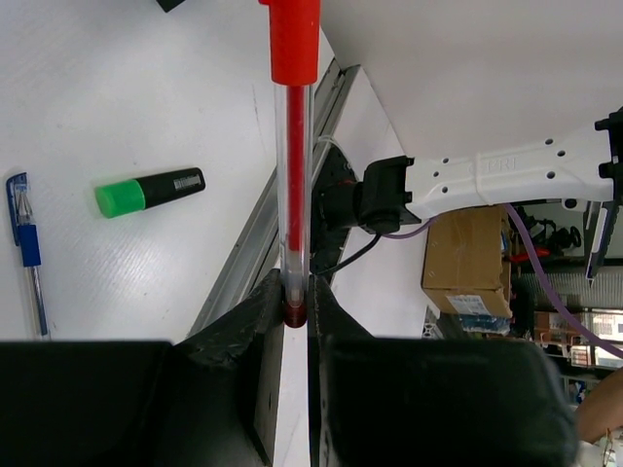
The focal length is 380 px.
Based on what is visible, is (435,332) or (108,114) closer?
(108,114)

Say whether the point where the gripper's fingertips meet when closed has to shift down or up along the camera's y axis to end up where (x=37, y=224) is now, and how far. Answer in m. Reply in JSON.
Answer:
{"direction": "up", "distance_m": 0.026}

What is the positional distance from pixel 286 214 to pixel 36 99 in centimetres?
27.6

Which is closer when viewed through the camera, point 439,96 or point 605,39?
point 605,39

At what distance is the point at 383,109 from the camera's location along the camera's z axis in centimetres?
74.4

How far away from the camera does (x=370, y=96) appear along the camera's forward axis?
70.5cm

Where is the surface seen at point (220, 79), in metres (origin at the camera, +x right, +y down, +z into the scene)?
(-0.101, -0.175, 0.422)

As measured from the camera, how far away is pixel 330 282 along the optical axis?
1.892 feet

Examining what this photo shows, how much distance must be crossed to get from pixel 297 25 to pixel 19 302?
0.29 m

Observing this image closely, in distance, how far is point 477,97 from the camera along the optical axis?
66.4cm

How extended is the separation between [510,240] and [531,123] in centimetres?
36.7

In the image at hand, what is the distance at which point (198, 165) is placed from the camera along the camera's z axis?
39.1 centimetres

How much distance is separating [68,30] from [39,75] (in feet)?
0.16

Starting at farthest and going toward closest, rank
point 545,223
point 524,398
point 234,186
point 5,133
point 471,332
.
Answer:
point 545,223 > point 471,332 > point 234,186 > point 5,133 > point 524,398

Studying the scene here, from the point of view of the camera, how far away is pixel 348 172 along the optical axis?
2.018 ft

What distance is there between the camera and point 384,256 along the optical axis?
2.386 ft

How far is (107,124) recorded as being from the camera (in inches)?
12.48

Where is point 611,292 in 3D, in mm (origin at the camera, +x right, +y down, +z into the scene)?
(2814, 520, 3544)

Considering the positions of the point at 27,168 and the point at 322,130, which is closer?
the point at 27,168

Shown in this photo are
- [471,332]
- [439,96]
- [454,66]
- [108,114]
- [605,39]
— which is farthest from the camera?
[471,332]

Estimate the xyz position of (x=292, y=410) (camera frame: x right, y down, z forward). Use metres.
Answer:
(-0.025, 0.221, 0.486)

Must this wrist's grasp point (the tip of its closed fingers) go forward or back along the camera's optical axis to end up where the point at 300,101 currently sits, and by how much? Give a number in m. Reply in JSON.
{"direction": "back", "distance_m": 0.063}

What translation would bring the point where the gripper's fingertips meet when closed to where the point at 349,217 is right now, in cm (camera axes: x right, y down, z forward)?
(5.8, -4.3, 36.8)

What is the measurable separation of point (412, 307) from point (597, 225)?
36.8 centimetres

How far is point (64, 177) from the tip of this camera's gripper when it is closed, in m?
0.24

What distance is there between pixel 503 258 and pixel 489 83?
47.2 centimetres

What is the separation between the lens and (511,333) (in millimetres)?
4111
